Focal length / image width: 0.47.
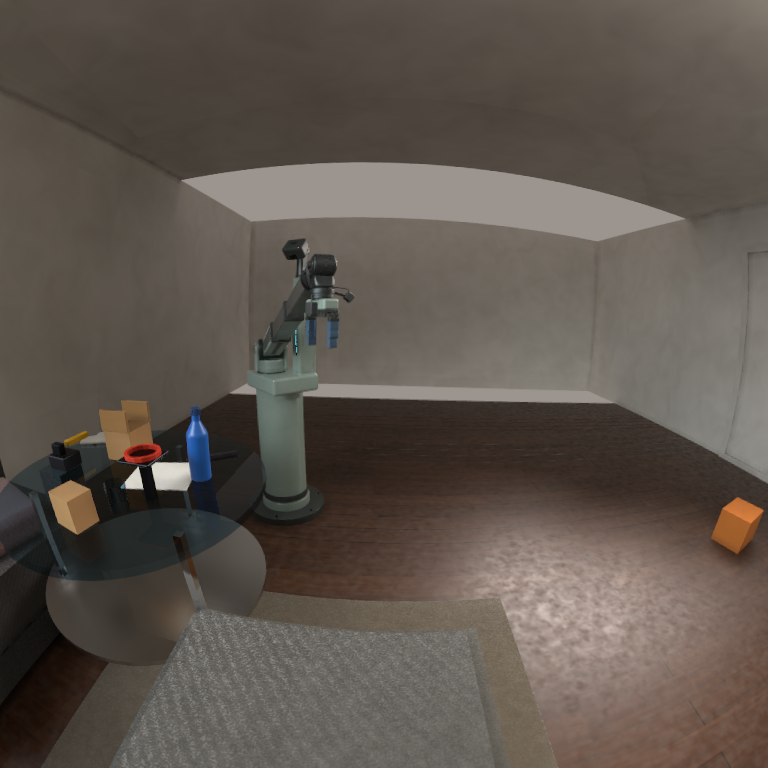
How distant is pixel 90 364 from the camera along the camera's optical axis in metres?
2.179

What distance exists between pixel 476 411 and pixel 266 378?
10.591ft

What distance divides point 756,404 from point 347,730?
4172 millimetres

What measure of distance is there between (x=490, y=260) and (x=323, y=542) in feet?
16.515

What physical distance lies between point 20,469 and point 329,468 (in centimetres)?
230.2

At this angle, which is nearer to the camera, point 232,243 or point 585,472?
point 585,472

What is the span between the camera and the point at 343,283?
5553mm

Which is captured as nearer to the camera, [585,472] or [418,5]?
[418,5]

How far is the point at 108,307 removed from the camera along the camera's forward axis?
2.346 metres

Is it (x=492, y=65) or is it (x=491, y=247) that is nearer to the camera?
(x=492, y=65)

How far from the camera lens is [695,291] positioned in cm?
312.7

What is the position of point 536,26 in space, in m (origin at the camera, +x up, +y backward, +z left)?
(1.704, -1.020, -0.727)

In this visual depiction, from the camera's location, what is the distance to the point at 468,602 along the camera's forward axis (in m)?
1.372

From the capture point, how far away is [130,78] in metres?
1.225

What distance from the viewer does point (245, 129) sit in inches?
88.16

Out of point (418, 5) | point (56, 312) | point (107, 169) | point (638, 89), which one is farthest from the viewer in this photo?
point (107, 169)

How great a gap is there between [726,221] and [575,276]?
3078mm

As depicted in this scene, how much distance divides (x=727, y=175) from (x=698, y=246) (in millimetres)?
1454

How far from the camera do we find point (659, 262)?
3757 mm

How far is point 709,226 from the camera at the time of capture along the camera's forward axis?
2.707 meters

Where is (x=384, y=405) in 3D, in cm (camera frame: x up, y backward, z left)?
(-27.6, -466.8, -0.6)

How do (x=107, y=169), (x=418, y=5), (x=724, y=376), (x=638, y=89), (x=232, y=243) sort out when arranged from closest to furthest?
1. (x=418, y=5)
2. (x=638, y=89)
3. (x=107, y=169)
4. (x=724, y=376)
5. (x=232, y=243)

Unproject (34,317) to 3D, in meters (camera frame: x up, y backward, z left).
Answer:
(0.431, -1.558, 2.267)
